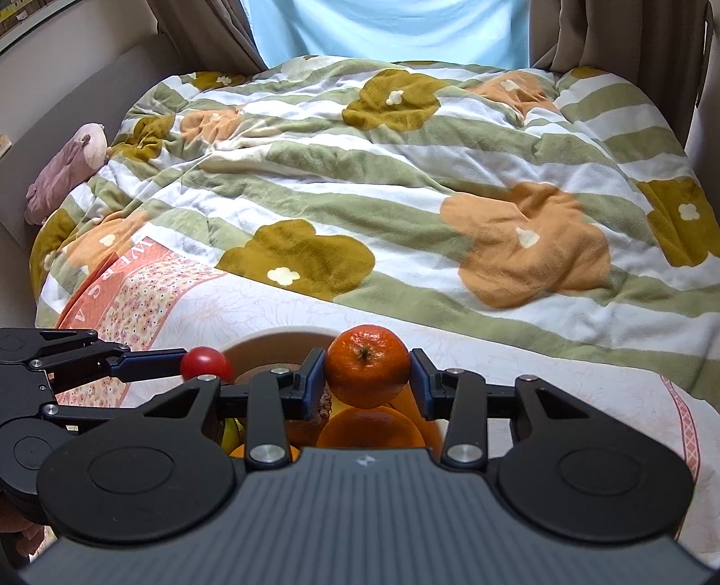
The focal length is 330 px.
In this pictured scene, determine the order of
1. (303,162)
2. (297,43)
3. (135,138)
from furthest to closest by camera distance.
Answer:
(297,43) → (135,138) → (303,162)

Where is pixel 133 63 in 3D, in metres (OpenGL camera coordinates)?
(-0.972, 0.898, -0.947)

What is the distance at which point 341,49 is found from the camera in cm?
113.7

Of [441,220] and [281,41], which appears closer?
[441,220]

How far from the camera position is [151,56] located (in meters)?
1.01

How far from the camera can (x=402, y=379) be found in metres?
0.12

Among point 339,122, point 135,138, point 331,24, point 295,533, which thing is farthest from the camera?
point 331,24

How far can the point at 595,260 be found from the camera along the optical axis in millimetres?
404

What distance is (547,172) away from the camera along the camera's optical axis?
0.51 metres

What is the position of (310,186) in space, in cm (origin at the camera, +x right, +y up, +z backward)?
(-10.6, 17.7, -64.2)

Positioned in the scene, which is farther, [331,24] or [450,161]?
[331,24]

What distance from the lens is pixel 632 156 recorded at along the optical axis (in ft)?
1.72

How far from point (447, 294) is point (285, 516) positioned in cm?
41.0

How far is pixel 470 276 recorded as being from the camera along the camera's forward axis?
1.455 feet

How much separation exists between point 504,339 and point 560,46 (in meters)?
0.84

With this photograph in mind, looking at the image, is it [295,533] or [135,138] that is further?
[135,138]

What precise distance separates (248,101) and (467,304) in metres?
0.95

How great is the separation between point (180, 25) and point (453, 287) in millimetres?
1563

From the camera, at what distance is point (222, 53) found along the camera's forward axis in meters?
1.13

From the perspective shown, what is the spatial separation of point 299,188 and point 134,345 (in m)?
0.46

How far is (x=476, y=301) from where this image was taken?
1.393ft

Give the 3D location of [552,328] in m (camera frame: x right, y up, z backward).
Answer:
(0.246, -0.068, -0.386)

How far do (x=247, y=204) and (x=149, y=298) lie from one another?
0.41 metres
